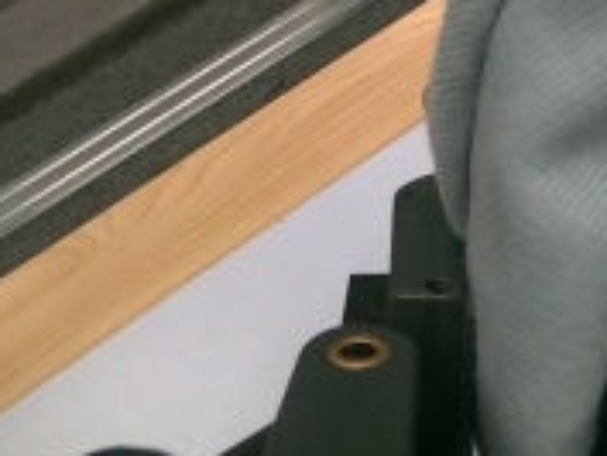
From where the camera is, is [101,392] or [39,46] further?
[39,46]

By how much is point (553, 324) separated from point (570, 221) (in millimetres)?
11

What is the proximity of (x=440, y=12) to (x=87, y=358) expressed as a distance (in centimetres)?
33.2

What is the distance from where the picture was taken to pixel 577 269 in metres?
0.07

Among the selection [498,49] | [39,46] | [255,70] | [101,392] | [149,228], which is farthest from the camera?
[39,46]

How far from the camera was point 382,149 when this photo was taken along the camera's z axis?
0.49 meters

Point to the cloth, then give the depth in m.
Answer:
[577,296], 0.069 m

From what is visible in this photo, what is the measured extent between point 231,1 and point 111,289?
1.07 m

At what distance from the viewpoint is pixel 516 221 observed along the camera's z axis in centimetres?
6.9

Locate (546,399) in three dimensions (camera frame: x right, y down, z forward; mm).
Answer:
(25, 18, 74)

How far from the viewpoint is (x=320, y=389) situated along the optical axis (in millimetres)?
70

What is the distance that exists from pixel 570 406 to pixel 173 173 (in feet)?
1.54

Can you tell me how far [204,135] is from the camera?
1319 mm

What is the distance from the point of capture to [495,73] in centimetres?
6.8

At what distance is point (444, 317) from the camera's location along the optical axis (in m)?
0.08

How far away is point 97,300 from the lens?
0.49m

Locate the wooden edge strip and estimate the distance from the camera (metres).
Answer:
[132, 279], 0.495 metres

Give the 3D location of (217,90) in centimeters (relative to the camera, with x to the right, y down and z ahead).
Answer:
(-14.8, -24.5, 135.1)

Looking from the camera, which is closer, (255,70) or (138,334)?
(138,334)
